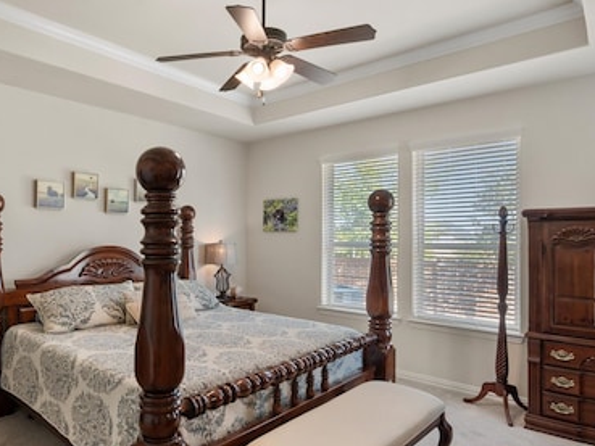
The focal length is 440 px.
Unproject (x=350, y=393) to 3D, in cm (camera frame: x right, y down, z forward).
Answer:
(27, 95, 247)

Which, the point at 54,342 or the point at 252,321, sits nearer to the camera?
the point at 54,342

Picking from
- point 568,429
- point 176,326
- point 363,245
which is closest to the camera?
point 176,326

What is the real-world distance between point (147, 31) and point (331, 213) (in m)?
2.71

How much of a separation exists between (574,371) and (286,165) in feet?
10.7

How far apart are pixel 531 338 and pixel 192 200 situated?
10.8 feet

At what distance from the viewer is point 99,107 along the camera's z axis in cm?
381

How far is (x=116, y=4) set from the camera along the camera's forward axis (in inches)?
107

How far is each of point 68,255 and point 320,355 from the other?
7.97 feet

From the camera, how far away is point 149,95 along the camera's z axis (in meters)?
3.62

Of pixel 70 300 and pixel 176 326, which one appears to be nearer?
pixel 176 326

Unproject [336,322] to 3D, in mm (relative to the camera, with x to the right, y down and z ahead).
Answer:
(369, 1088, 4834)

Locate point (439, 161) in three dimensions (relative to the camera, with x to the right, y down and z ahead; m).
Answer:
(1.22, -0.54, 4.38)

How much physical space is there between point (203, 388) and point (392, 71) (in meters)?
3.06

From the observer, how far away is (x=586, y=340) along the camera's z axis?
10.9 ft

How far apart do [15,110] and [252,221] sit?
9.80ft

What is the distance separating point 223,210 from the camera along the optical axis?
17.1 feet

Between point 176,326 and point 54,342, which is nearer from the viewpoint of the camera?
point 176,326

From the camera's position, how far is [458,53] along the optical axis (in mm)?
3659

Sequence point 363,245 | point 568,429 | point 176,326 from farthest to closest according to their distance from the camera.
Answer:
point 363,245 > point 568,429 > point 176,326

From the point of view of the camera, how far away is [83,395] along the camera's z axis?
2.03 meters

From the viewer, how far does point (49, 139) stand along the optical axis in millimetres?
3442

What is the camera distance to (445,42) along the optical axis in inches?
144
